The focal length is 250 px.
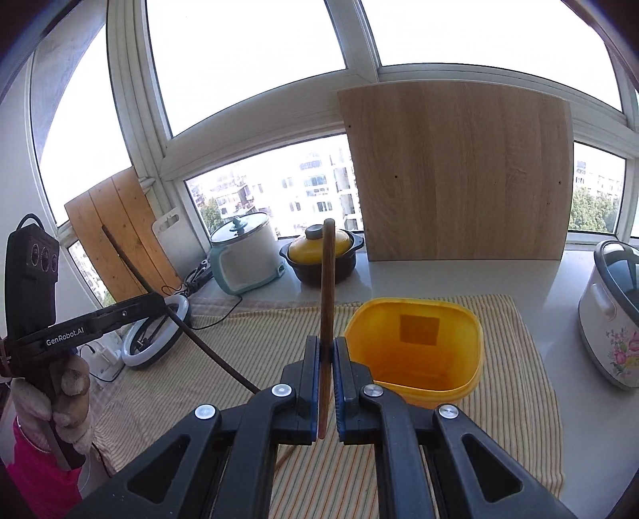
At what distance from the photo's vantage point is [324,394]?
120 mm

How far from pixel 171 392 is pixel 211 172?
2.155 feet

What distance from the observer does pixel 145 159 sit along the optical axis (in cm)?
60.4

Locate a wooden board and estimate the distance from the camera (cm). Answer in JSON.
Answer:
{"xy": [459, 172], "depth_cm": 42.0}

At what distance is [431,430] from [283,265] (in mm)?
613

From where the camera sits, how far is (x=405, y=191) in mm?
486

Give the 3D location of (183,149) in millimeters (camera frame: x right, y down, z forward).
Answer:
(-423, -394, 590)

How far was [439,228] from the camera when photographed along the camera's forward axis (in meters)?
0.506

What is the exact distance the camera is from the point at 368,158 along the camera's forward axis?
0.470 m

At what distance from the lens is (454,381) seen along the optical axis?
268 millimetres

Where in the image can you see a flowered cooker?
(611, 311)

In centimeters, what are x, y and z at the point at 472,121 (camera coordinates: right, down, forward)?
(30.2, -31.3, 34.8)

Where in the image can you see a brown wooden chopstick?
(328,280)

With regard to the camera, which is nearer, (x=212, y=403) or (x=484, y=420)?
(x=484, y=420)

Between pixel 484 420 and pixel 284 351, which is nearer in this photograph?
pixel 484 420

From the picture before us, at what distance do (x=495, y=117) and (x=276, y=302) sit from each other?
2.087 feet

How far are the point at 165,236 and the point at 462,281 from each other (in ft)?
2.848

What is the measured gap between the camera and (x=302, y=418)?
0.069 meters

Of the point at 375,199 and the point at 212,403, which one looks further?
the point at 375,199

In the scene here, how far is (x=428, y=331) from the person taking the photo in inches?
10.93
